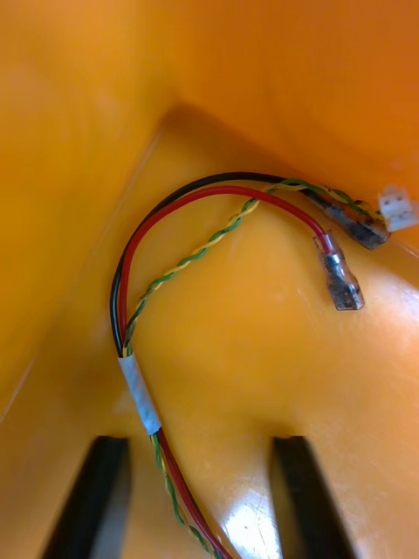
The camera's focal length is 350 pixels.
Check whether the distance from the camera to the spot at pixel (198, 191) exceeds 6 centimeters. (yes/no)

yes

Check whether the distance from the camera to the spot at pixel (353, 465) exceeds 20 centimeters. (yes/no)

no

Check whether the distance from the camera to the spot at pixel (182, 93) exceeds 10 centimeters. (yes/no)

no

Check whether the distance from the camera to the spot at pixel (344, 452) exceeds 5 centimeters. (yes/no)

yes

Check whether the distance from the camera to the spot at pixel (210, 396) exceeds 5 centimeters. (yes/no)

yes

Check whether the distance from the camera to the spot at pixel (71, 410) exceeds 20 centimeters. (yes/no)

no

